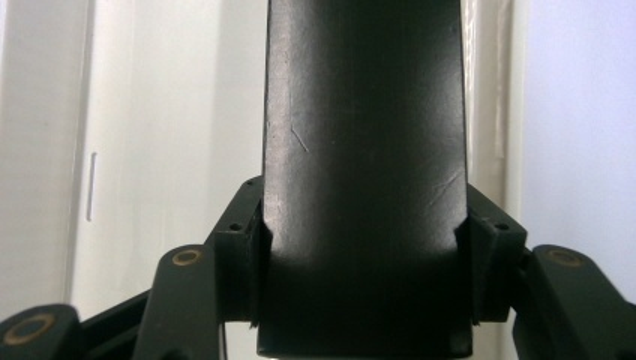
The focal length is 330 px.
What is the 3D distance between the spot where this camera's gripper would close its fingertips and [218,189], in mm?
74

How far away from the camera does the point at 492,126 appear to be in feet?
0.469

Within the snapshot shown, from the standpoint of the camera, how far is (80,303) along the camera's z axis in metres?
0.167

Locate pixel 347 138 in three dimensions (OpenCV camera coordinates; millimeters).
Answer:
(7, -10, 78)

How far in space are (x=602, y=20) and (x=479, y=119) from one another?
67 millimetres

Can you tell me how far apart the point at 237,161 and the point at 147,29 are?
84 mm

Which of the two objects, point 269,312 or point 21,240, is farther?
point 21,240

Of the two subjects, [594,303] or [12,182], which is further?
[12,182]

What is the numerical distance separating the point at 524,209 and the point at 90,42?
0.228 m

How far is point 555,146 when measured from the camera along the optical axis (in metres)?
0.140

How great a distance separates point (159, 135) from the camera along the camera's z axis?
0.536 ft

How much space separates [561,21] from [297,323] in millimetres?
166

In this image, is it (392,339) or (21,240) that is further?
(21,240)

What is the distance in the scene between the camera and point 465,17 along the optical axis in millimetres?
144

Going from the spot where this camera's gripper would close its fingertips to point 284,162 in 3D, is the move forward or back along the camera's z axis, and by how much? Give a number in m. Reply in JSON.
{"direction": "back", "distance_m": 0.034}

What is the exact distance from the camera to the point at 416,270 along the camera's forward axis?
0.074m

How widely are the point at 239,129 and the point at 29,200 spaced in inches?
4.02

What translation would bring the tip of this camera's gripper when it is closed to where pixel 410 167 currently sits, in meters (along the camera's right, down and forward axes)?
(0.012, -0.010, -0.036)

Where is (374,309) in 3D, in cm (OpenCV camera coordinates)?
(1.3, 2.9, 7.3)

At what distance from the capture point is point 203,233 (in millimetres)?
159

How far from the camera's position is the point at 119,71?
0.167 metres

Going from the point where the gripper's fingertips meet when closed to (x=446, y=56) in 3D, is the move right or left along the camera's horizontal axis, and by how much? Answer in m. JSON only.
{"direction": "right", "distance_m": 0.021}

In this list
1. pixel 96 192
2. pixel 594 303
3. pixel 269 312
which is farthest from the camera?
pixel 96 192

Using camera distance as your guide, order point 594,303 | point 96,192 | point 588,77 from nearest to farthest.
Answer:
point 594,303 → point 588,77 → point 96,192

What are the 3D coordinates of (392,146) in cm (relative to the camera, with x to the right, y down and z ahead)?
(1.8, -0.8, 7.7)

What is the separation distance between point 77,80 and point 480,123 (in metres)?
0.199

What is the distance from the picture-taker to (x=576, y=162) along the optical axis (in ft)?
0.455
